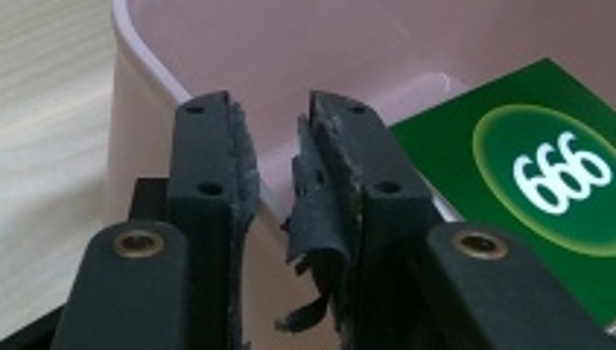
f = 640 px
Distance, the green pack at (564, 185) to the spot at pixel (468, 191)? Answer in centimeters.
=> approximately 3.3cm
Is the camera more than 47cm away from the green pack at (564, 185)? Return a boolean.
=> false
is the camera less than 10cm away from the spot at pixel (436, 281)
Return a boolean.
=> true
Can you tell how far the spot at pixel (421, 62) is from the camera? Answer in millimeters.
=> approximately 296mm
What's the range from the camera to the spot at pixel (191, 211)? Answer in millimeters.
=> approximately 77mm
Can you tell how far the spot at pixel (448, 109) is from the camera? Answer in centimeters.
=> approximately 20.6cm
